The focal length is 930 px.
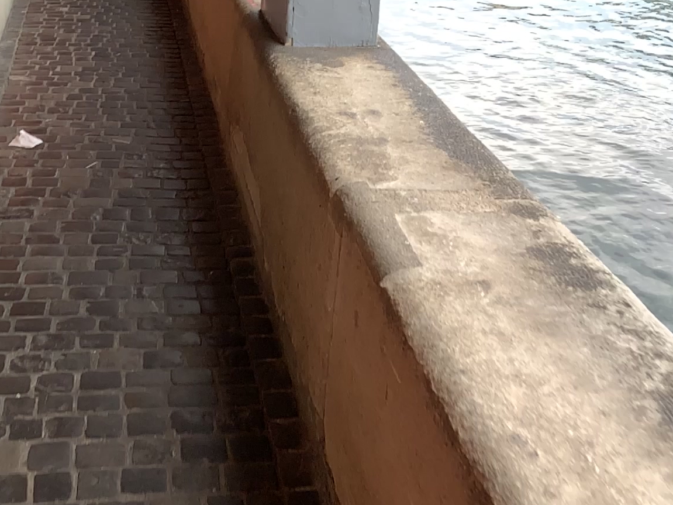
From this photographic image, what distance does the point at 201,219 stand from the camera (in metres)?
3.19

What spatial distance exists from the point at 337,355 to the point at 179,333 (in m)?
0.71

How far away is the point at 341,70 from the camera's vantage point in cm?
263

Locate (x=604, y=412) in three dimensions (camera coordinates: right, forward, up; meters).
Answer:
(0.36, 1.31, -0.22)

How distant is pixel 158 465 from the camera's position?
2029 millimetres

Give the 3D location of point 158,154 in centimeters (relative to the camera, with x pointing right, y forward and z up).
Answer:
(-71, 369, 39)

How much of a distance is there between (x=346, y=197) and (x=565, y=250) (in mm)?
437

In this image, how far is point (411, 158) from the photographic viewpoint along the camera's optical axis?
6.87 feet

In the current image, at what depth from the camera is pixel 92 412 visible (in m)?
2.16

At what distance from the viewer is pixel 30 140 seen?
3.68 m

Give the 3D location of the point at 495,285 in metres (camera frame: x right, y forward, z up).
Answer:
(0.27, 1.60, -0.05)

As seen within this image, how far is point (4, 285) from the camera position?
8.69 feet

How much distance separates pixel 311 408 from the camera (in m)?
2.19

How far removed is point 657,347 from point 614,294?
0.14m

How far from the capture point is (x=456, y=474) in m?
1.26

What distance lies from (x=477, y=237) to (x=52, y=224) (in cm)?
175
